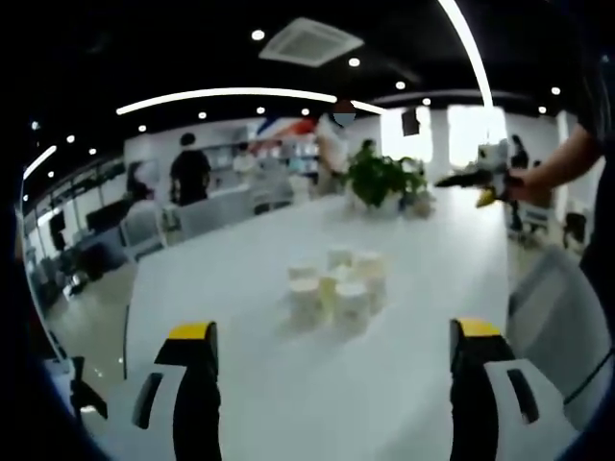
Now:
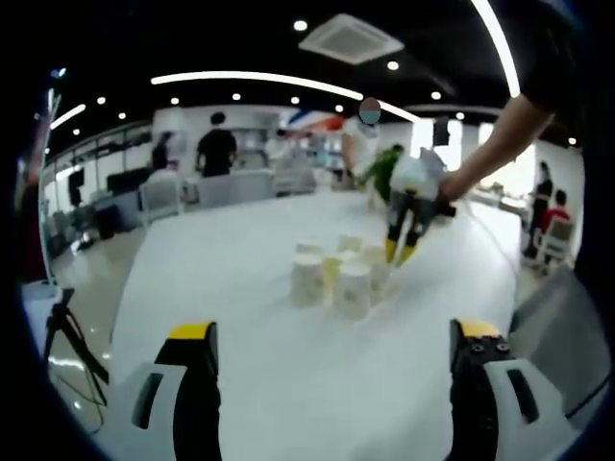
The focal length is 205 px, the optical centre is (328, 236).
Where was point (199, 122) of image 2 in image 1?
[169, 146]
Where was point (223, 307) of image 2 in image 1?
[230, 344]
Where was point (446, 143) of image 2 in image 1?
[417, 132]
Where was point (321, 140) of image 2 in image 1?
[292, 147]
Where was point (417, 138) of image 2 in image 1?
[386, 130]
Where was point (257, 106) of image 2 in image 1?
[223, 121]
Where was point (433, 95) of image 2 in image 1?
[398, 85]
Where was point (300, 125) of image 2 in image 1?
[269, 134]
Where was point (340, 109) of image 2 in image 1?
[306, 112]
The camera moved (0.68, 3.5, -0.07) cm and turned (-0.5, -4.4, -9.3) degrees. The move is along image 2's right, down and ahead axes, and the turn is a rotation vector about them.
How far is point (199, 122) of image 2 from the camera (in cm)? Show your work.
In image 1: (169, 146)
Lens distortion: too large to triangulate
Depth: about 346.5 cm
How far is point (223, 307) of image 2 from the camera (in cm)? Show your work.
In image 1: (230, 344)
Lens distortion: too large to triangulate
Depth: about 32.1 cm
